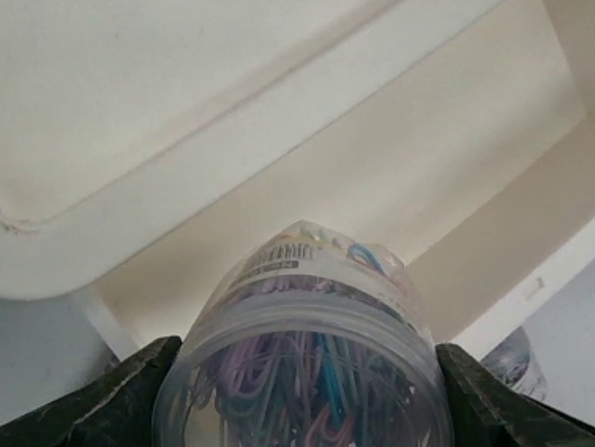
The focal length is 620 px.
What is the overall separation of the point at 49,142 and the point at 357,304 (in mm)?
76

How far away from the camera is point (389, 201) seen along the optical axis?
0.887 ft

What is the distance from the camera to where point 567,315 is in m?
0.498

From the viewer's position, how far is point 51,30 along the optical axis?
0.141 metres

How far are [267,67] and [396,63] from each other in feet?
0.110

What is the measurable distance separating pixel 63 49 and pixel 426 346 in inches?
3.98

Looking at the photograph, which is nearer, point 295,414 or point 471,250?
point 295,414

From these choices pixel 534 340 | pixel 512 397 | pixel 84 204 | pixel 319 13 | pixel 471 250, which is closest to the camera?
pixel 512 397

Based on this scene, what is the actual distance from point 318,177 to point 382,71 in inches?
3.97

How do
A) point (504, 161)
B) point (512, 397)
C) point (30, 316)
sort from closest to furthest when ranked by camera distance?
point (512, 397) < point (504, 161) < point (30, 316)

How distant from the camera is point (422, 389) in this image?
118mm

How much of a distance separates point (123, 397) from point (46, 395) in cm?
29.3

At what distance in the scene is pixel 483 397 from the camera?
102mm

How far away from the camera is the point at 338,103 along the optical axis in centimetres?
15.8

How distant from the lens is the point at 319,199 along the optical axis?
10.28 inches

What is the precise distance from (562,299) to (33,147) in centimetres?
45.7

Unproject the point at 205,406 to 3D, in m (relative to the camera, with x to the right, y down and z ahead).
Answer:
(-0.018, 0.036, 0.119)

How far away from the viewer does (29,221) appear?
0.137 meters

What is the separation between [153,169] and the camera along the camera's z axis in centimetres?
14.1

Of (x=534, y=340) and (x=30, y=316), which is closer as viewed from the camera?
(x=30, y=316)

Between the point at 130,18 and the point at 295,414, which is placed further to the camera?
the point at 130,18

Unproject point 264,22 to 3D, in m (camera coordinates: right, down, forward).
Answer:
(-0.008, -0.049, 0.158)

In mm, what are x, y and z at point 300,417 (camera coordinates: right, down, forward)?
(1, 38, 119)
